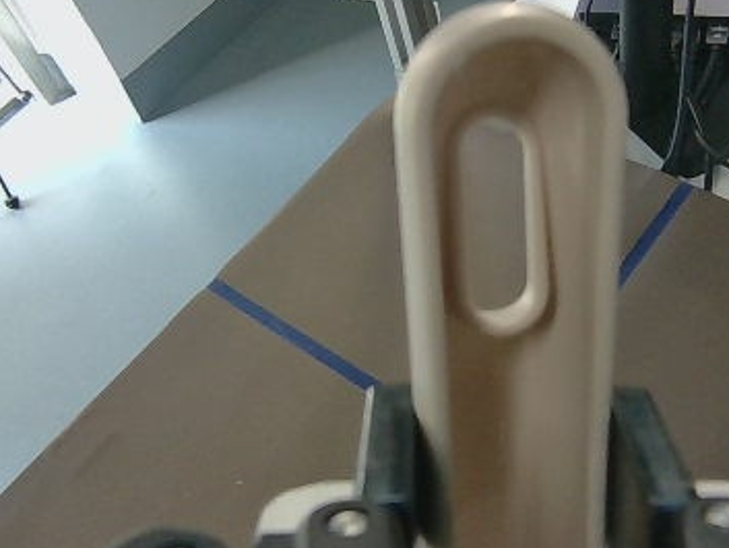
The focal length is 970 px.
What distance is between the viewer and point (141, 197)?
1985 millimetres

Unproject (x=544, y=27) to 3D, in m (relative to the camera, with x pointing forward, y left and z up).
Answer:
(0.119, -0.023, 0.031)

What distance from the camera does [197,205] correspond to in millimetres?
1931

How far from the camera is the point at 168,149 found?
80.71 inches

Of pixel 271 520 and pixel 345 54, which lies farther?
pixel 345 54

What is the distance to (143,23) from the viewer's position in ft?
6.688

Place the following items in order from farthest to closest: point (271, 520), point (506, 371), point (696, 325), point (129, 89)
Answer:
point (129, 89) → point (696, 325) → point (506, 371) → point (271, 520)

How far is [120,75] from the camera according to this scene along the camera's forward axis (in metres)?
2.056

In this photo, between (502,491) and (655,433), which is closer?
(655,433)

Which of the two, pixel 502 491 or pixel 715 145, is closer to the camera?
pixel 502 491

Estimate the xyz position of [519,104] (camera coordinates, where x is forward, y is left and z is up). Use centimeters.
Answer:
(13.2, -2.1, 2.4)

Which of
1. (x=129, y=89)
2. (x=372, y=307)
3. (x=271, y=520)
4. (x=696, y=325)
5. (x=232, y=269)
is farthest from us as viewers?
(x=129, y=89)

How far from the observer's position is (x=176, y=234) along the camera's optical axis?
6.223ft

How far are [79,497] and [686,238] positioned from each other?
40.7cm

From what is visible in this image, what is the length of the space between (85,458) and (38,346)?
1258 millimetres

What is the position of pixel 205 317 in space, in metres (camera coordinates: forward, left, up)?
(0.662, 0.106, -0.028)

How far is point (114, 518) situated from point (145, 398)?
0.078 meters

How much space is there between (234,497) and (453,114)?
1.594 feet

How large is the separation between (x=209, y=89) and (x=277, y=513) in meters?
2.083

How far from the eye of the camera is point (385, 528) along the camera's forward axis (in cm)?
11.3

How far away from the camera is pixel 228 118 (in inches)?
81.35

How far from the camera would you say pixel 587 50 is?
12.1 centimetres

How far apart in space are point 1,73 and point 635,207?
1.873 metres
